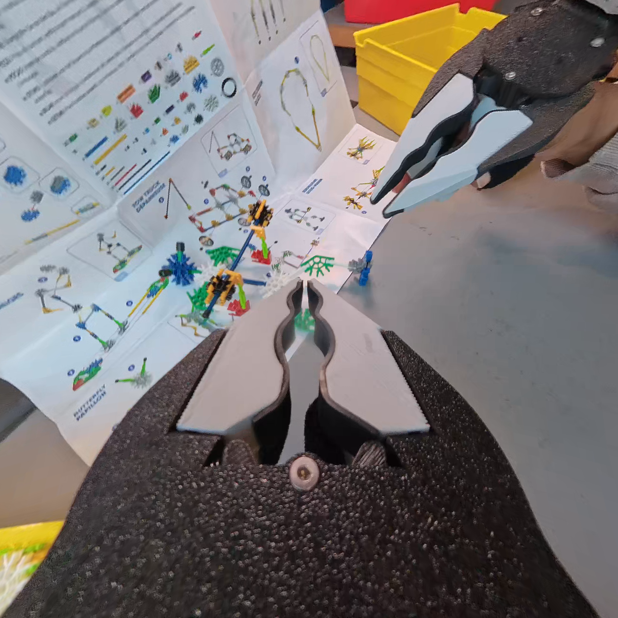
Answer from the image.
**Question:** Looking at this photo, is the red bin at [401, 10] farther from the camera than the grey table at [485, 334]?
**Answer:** yes

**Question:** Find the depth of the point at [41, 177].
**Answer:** The point at [41, 177] sits about 18.6 centimetres away.

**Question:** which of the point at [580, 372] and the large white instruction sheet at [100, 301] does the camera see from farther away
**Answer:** The large white instruction sheet at [100, 301].

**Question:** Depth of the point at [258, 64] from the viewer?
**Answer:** Maybe 29.7 centimetres.

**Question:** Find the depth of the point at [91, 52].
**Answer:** About 18.0 centimetres.

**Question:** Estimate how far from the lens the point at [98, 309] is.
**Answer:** Around 28.1 centimetres.

